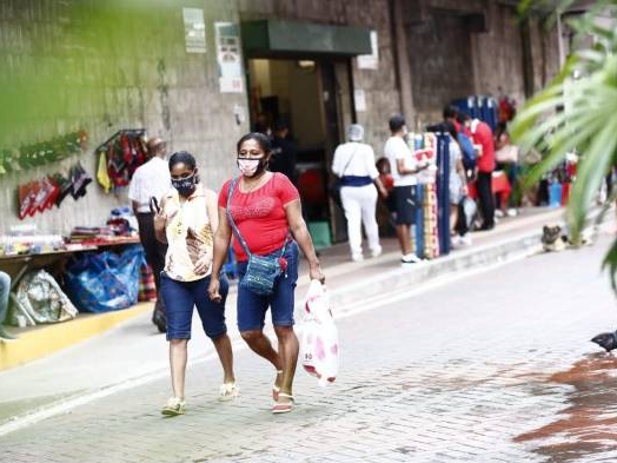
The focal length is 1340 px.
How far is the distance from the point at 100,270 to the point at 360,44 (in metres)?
7.70

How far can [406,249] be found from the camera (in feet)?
53.9

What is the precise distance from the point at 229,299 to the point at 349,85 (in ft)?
22.7

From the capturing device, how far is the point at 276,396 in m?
8.32

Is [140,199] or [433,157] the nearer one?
[140,199]

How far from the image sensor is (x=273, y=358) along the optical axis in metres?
8.65

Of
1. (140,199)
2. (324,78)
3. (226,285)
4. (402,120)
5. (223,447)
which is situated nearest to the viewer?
(223,447)

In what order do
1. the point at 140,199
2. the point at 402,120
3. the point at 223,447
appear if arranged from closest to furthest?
1. the point at 223,447
2. the point at 140,199
3. the point at 402,120

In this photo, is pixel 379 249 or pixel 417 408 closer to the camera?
pixel 417 408

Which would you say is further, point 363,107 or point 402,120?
point 363,107

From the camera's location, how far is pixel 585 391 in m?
8.07

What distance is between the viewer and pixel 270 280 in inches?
326

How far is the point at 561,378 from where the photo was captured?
338 inches

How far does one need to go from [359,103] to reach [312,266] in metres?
12.7

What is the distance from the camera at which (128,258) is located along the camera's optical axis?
541 inches

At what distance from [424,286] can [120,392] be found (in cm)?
624

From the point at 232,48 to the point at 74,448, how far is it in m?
9.91

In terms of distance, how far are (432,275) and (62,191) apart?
4.98 m

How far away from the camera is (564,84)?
213 cm

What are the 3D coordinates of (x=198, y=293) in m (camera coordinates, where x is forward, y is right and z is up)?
(8.82, -0.73, -0.41)

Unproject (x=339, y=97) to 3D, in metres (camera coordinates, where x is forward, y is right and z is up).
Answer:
(20.44, 0.48, 2.05)

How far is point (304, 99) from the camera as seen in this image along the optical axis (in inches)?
810

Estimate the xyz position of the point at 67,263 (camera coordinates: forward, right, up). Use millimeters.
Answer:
(13489, -2434, -321)
